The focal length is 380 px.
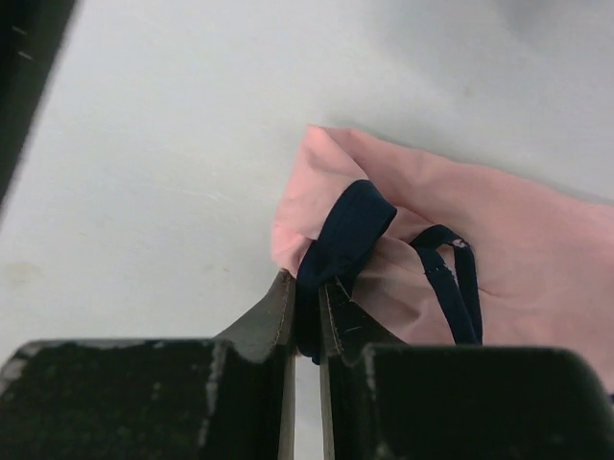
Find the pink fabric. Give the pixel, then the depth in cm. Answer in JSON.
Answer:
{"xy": [450, 230], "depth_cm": 14.5}

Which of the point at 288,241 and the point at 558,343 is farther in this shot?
the point at 558,343

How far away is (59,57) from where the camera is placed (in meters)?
0.152

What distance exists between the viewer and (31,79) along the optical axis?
0.165 meters

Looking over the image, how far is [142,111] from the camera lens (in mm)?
154

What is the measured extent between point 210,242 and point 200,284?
21 millimetres

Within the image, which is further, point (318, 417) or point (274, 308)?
point (318, 417)

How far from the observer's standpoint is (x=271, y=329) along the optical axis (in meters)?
0.085

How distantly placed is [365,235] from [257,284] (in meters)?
0.066

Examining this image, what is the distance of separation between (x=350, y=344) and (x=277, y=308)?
29 mm

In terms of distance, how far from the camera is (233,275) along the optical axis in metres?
0.168

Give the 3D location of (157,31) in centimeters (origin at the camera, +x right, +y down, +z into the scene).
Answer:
(-6.1, -8.0, 14.7)

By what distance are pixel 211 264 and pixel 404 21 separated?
12.6 cm

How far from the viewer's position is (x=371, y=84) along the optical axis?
0.146 meters

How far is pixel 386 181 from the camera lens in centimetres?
14.3

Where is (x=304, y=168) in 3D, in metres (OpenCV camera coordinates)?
(-0.002, -0.022, 0.128)

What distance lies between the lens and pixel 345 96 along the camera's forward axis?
0.147m

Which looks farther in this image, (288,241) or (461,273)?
(461,273)
